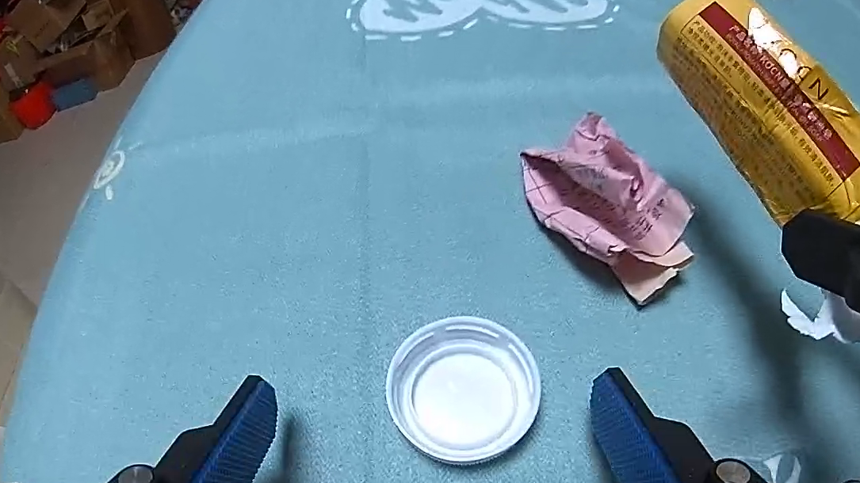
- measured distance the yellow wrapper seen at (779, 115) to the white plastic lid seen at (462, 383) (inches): 4
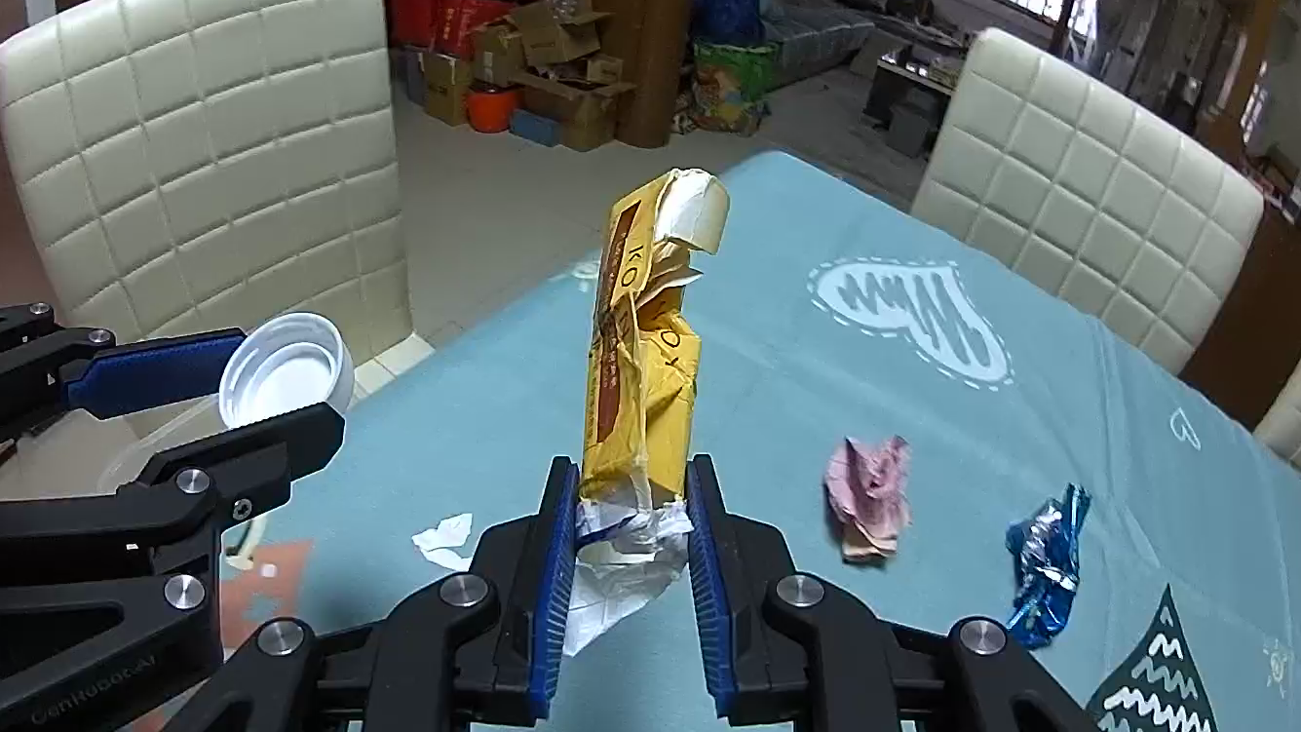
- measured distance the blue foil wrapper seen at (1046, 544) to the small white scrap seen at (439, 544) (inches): 11
